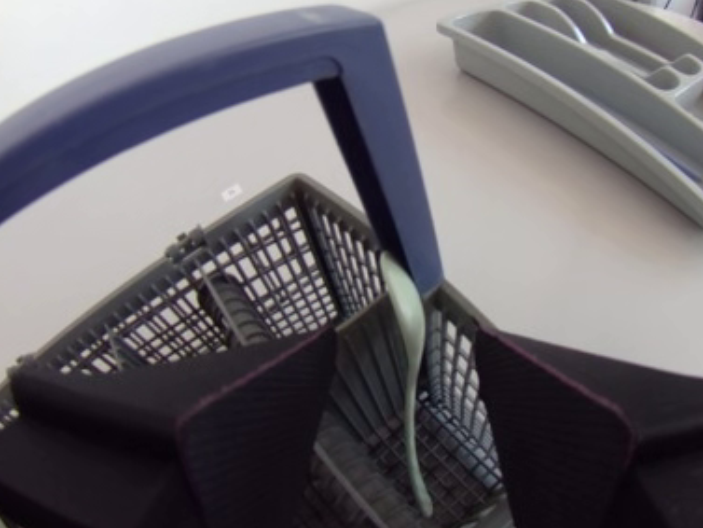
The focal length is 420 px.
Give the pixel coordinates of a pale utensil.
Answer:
[414,347]

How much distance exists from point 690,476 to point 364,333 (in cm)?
10.8

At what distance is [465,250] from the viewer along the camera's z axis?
0.28 m

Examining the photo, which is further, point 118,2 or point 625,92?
point 118,2

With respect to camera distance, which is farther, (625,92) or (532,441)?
(625,92)

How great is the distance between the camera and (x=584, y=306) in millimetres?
237

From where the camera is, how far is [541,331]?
23.5 centimetres

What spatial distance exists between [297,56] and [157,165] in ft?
1.41

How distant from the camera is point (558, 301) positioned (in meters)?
0.24

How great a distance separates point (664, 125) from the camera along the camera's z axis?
288 millimetres

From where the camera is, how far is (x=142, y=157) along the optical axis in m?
0.44

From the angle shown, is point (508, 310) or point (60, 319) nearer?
point (508, 310)

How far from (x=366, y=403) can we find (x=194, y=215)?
26.0 centimetres

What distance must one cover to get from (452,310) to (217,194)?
0.979 feet

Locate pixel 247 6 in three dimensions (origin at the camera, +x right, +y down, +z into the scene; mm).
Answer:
(-157, -352, 501)

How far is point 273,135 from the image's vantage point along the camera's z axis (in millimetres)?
409

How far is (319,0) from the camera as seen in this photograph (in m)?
0.55

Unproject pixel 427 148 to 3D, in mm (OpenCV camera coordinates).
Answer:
(66, -100, 353)
